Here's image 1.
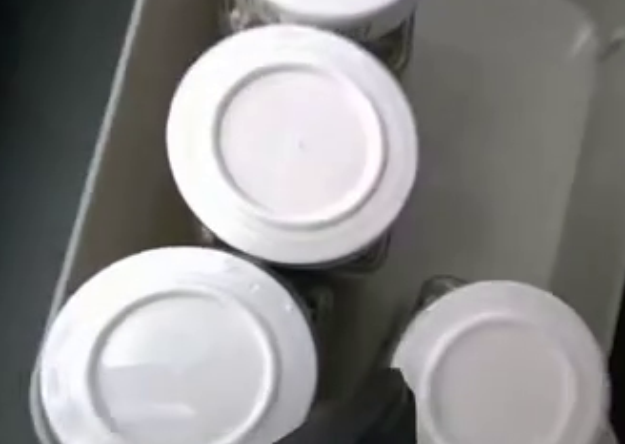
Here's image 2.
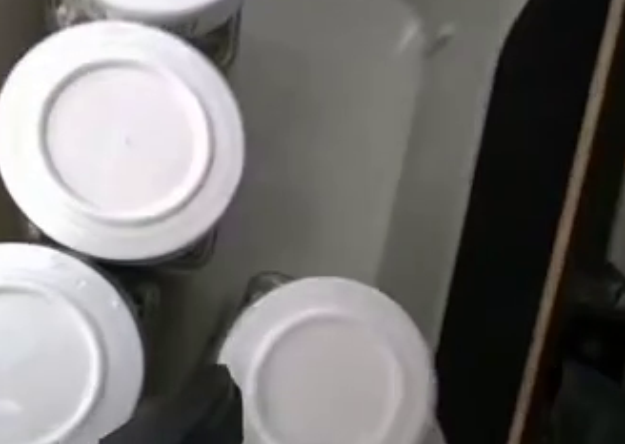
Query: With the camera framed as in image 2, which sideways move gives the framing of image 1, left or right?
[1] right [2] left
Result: [2] left
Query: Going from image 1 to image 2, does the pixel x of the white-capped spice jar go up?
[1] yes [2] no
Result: [2] no
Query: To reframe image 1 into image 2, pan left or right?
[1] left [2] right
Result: [2] right
